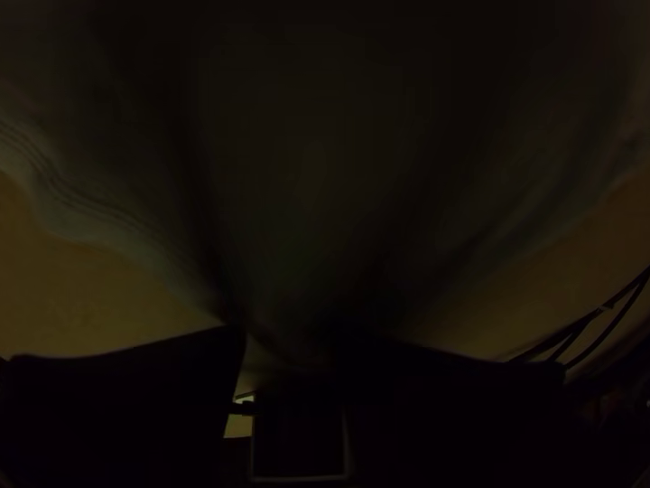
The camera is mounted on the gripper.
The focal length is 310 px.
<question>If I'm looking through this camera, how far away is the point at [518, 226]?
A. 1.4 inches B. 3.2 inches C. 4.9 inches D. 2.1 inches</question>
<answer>B</answer>
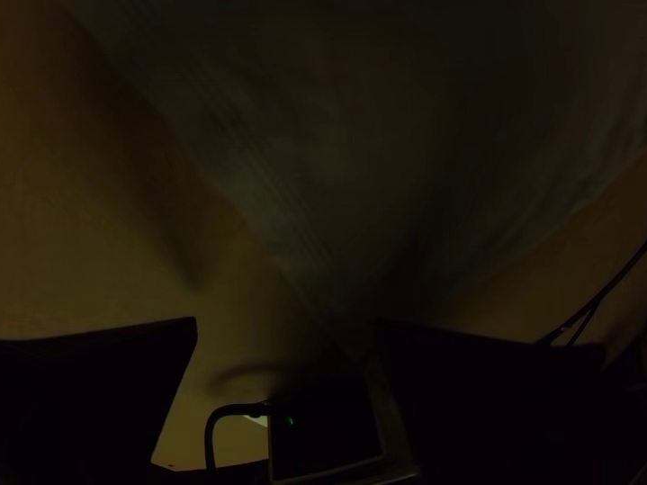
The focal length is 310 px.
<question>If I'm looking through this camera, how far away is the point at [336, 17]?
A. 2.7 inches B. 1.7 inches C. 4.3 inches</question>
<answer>A</answer>
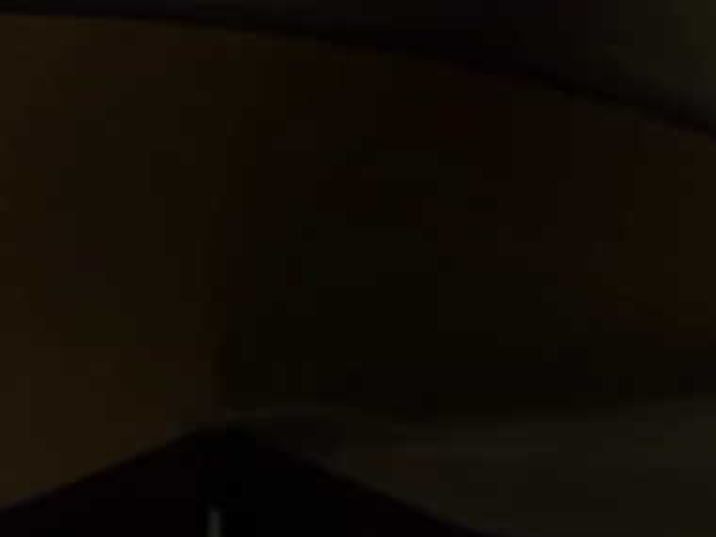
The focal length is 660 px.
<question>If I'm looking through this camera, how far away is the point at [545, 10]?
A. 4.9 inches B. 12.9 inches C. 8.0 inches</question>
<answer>C</answer>
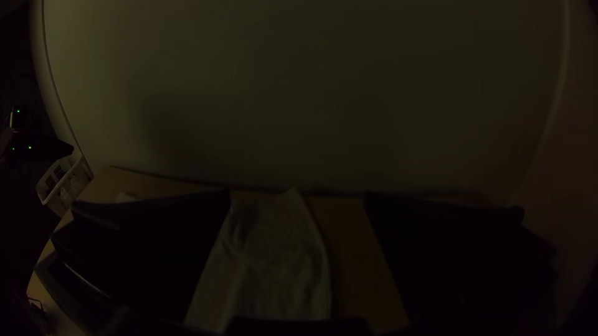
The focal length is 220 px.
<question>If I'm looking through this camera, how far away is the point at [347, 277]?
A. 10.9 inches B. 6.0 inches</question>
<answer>A</answer>
